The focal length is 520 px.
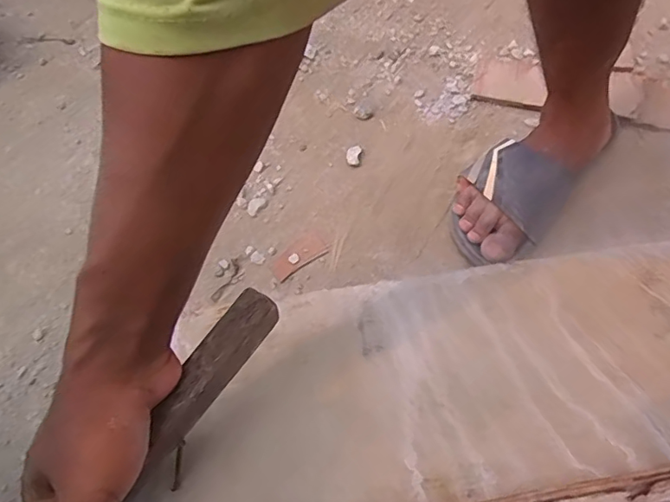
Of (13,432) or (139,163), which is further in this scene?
(13,432)

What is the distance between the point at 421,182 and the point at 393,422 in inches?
14.80

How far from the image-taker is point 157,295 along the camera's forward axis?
0.285 meters

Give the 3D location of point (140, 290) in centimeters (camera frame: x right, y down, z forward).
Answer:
(-10.5, 2.1, 28.0)

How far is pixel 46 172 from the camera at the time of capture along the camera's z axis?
0.689 meters

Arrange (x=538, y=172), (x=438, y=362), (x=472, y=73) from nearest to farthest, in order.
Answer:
(x=438, y=362)
(x=538, y=172)
(x=472, y=73)

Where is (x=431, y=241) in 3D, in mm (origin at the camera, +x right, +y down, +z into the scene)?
(119, -11, 635)

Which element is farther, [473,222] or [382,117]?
[382,117]

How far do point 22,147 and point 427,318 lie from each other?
0.588 m

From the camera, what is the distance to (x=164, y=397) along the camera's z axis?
1.049 feet

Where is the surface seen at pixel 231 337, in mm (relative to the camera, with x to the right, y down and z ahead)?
(-70, 59, 349)

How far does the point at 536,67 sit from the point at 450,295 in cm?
42.4

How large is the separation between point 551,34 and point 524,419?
1.161ft

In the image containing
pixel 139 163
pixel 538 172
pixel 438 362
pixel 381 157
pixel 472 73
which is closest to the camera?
pixel 139 163

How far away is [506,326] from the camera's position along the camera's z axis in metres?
0.483

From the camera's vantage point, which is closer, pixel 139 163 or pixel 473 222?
pixel 139 163

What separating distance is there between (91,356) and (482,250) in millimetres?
461

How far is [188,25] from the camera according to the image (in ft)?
0.744

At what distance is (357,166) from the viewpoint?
682 millimetres

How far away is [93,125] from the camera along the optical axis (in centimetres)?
70.5

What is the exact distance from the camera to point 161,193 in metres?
0.263

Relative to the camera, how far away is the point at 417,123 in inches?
28.25

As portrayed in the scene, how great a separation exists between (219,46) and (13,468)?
19.36 inches
